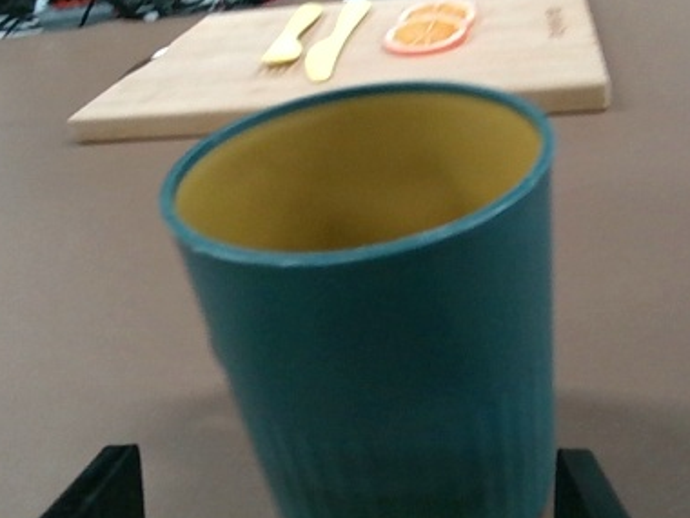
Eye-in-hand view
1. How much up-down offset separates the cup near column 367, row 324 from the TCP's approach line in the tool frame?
up: 5 cm
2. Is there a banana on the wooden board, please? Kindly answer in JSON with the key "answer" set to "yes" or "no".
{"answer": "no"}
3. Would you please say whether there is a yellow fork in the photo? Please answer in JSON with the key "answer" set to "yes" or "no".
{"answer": "yes"}
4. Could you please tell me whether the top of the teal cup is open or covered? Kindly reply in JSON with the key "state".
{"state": "open"}
